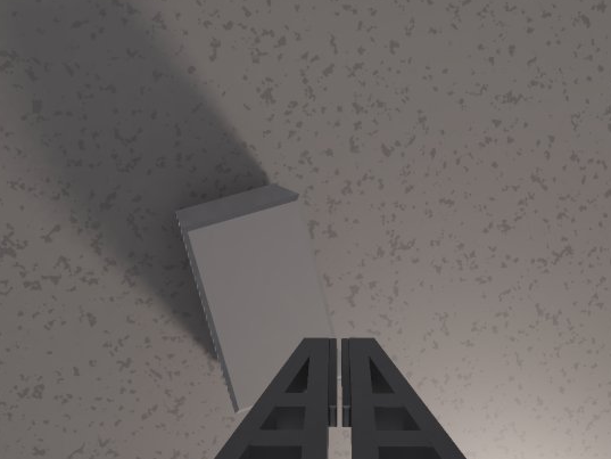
[request] Who's closer to the camera, the block at (256, 284) or point (132, 344)?
[reply] the block at (256, 284)
[request] How far is point (352, 70) from where the picture was taken?
[reply] ~21.1 centimeters
[request] Tell me the distance from the camera to point (6, 37).
[reply] ~18.7 centimeters
[request] Which is the more distant of point (428, 161) and point (265, 227)?
[reply] point (428, 161)
